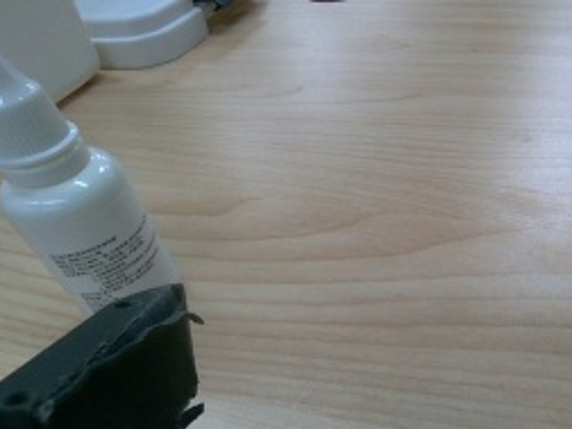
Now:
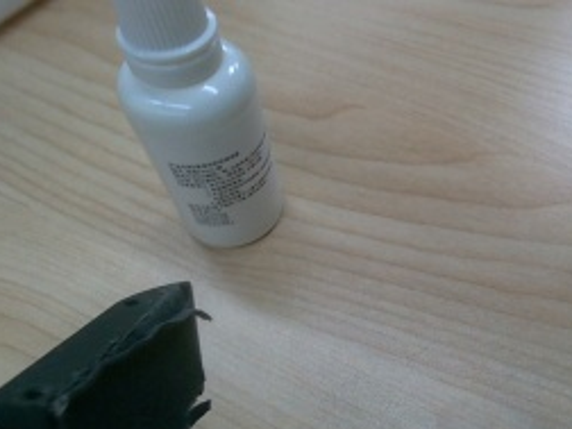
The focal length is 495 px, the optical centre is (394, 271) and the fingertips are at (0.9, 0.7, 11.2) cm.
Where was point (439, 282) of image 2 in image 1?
[328, 329]
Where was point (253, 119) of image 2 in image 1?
[126, 206]
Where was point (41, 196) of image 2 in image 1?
out of view
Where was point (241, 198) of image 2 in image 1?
[129, 281]
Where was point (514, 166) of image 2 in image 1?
[394, 221]
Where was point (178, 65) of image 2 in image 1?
[44, 165]
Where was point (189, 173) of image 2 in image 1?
[72, 262]
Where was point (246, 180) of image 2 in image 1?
[130, 263]
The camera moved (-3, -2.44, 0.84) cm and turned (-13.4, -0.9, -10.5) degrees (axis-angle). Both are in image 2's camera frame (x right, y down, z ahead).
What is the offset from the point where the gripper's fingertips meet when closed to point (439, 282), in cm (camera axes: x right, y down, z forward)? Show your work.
Same point in image 1: (328, 329)
Lens distortion: small
Corrected for the turn = (328, 329) rotated by (13.4, 0.9, 10.5) degrees = (337, 201)
Shift in x = 337 - 439 = -102 px
Pixels from centre = 337 - 394 = -57 px
Depth = (focal length * move right - pixels from centre * move ahead) / shift = (495 * (-3) - (-57) * 0.84) / (-102) = (-1485 - (-47.88)) / (-102) = -1437.12 / (-102) = 14.1 cm
Right of the camera = (x - centre x) * depth / focal length = (439 - 394) * 14.1 / 495 = 1.3 cm
Down from the camera = (y - centre y) * depth / focal length = (282 - 271) * 14.1 / 495 = 0.3 cm
Offset = (right, down, depth) - fingertips = (1.3, 0.3, 14.1) - (0.9, 0.7, 11.2) = (0.4, -0.4, 2.9) cm
Would the fingertips close on that exact spot? no
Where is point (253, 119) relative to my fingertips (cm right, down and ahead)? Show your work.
Same point in image 1: (126, 206)
Lens distortion: small
Corrected for the turn = (126, 206) rotated by (13.4, 0.9, 10.5) degrees = (145, 32)
Shift in x = 145 - 253 = -108 px
Pixels from centre = 145 - 394 = -249 px
Depth = (focal length * move right - pixels from centre * move ahead) / shift = (495 * (-3) - (-249) * 0.84) / (-108) = (-1485 - (-209.16)) / (-108) = -1275.84 / (-108) = 11.8 cm
Right of the camera = (x - centre x) * depth / focal length = (253 - 394) * 11.8 / 495 = -3.4 cm
Down from the camera = (y - centre y) * depth / focal length = (119 - 271) * 11.8 / 495 = -3.6 cm
Offset = (right, down, depth) - fingertips = (-3.4, -3.6, 11.8) - (0.9, 0.7, 11.2) = (-4.3, -4.3, 0.6) cm
Would the fingertips close on that exact spot? no
